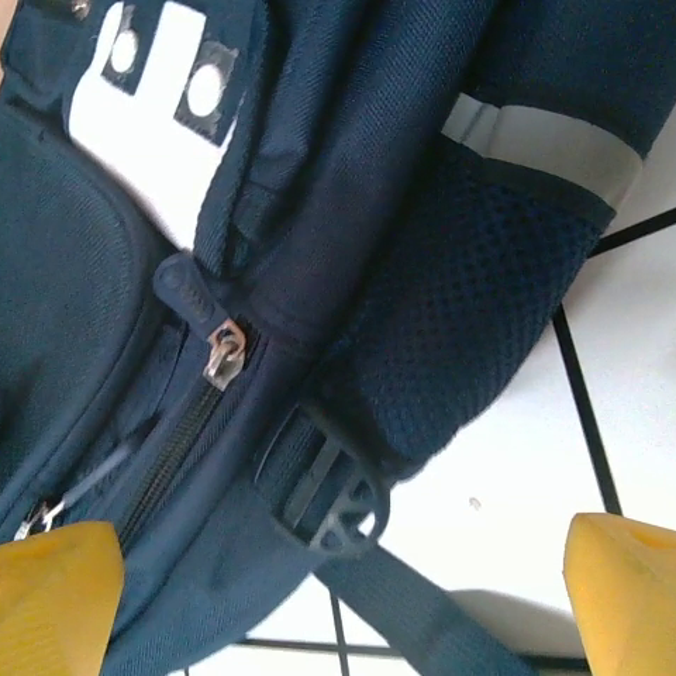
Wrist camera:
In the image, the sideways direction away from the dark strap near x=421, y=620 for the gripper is left.
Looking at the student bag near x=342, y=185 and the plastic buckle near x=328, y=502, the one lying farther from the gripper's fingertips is the student bag.
